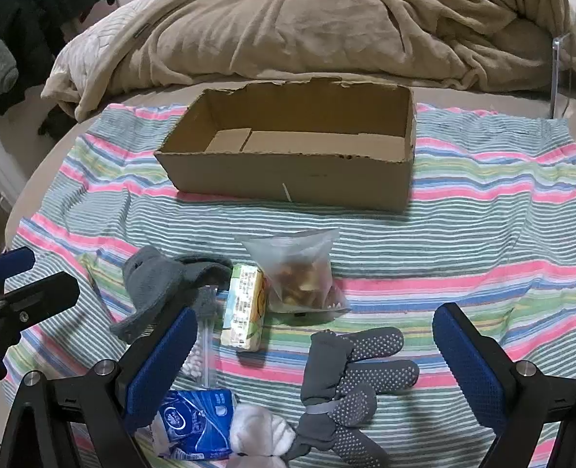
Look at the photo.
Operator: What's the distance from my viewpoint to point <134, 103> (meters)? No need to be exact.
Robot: 0.59 m
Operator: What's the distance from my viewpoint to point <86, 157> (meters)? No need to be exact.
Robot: 0.40 m
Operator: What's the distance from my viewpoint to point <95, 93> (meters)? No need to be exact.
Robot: 0.57 m
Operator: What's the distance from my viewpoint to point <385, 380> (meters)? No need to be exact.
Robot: 0.18 m
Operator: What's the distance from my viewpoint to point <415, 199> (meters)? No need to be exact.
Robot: 0.26 m
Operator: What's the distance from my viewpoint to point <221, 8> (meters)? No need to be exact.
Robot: 0.49 m
